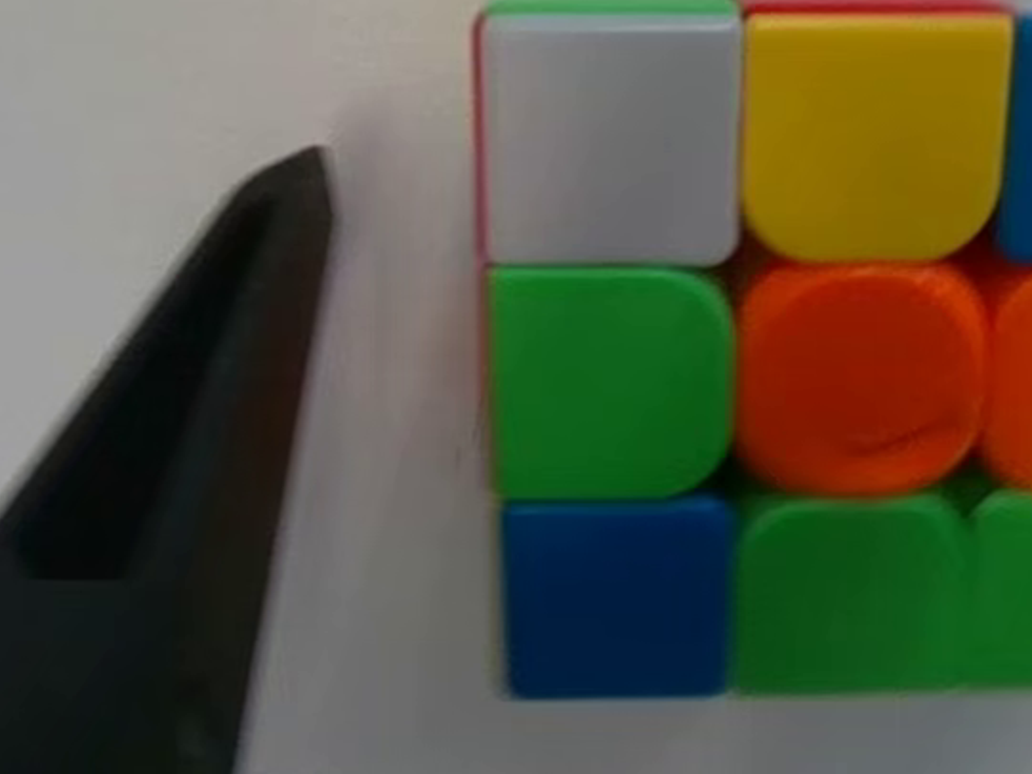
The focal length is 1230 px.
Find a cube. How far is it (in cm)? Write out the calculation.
Location: (615, 569)
Edges: (504, 602), (729, 594)
Apparent size = √((729 - 504)² + (602 - 594)²) = 225 px
Actual size ≈ 1.8 cm
Depth = focal length · actual size / apparent size = 1230 · 1.8 / 225 = 9.8 cm
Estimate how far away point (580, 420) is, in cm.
9.1
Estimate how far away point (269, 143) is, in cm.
14.5
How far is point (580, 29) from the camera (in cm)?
7.8
